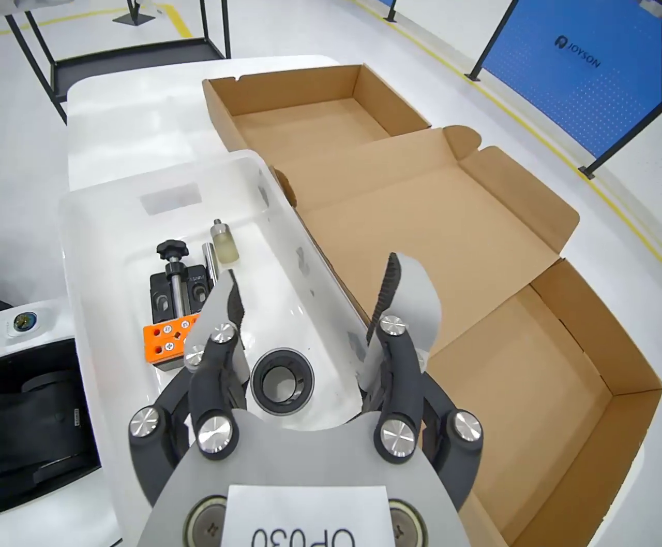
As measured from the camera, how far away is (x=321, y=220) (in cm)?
30.3

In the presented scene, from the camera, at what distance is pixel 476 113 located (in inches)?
81.96

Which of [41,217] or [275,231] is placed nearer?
[275,231]

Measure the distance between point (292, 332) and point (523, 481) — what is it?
0.990 ft

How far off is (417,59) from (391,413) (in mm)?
3370

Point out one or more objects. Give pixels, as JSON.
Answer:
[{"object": "black ring", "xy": [281, 381]}, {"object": "clear tray", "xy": [103, 217]}]

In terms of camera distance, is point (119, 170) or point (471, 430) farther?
point (119, 170)

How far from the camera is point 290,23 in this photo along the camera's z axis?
238.2 centimetres

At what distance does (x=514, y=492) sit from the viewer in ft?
0.788

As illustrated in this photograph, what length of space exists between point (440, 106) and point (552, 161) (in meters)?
1.051

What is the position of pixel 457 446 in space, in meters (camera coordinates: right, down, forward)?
(0.040, 0.050, 0.068)

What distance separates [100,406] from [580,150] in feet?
10.783

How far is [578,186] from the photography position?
1.828 metres

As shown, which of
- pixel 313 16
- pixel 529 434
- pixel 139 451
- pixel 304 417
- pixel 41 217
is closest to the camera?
pixel 139 451

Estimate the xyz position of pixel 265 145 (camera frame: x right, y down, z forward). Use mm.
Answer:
(-86, -209, 426)

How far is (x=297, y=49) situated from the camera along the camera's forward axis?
6.938 feet

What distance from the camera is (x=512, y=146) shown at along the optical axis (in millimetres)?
1932

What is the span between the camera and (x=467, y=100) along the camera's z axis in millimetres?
2176
